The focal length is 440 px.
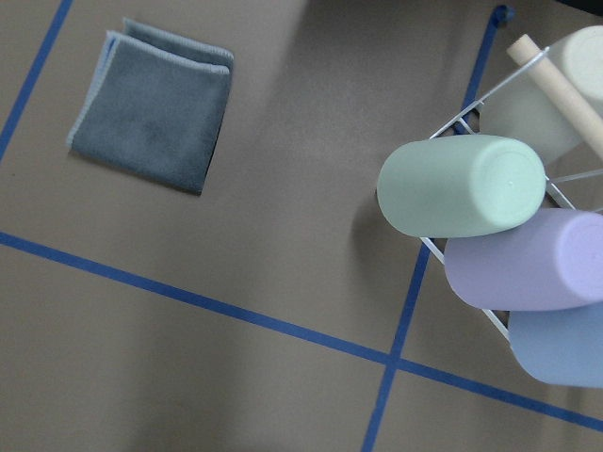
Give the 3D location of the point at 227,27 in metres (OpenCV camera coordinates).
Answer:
(-0.072, -0.189, 0.418)

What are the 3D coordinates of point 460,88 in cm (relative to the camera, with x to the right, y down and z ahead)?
(15.4, -13.3, 42.7)

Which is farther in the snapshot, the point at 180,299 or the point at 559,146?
the point at 180,299

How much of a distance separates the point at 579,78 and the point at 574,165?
0.183 metres

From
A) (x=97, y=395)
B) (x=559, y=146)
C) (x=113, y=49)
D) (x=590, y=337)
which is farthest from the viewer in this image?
(x=113, y=49)

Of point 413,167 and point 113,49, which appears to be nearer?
point 413,167

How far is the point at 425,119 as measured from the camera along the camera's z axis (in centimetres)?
42.1

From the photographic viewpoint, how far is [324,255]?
399mm

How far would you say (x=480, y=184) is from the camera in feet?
0.814

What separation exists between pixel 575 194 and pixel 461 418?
0.239 metres

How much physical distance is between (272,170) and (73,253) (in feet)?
0.627

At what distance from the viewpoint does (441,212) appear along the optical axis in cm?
27.6

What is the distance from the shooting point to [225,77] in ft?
1.316

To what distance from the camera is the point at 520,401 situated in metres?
0.396

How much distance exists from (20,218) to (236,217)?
19.0cm

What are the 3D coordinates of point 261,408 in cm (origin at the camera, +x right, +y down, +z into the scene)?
(-3.6, 16.0, 38.0)

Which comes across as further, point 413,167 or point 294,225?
point 294,225

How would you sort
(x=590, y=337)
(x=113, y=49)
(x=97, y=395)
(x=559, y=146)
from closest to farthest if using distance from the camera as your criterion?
(x=590, y=337) → (x=559, y=146) → (x=97, y=395) → (x=113, y=49)

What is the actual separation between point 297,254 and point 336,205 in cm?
5.9

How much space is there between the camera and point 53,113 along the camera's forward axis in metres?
0.398

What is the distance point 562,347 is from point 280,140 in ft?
0.917

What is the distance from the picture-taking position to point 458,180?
256 mm

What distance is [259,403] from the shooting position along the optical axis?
38.1cm
